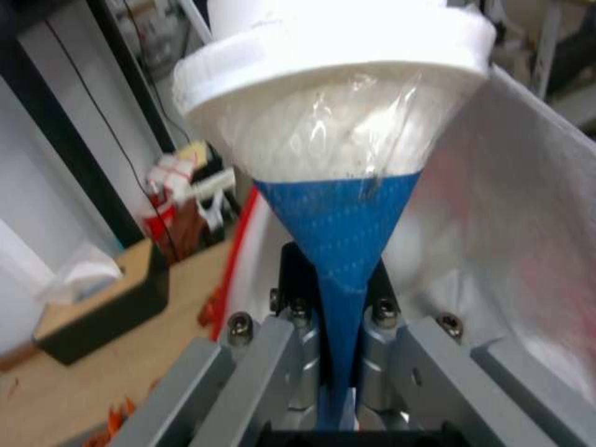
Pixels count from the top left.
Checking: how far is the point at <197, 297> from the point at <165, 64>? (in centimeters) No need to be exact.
Around 123 centimeters, point to point.
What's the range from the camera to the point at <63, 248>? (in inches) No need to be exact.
About 27 inches from the camera.
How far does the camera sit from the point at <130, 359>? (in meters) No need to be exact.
It's about 0.58 meters away.
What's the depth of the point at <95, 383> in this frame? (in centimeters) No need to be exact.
Close to 57 centimeters.
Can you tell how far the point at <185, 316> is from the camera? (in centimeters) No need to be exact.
That's 61 centimeters.
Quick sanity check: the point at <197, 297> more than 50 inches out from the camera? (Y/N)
N
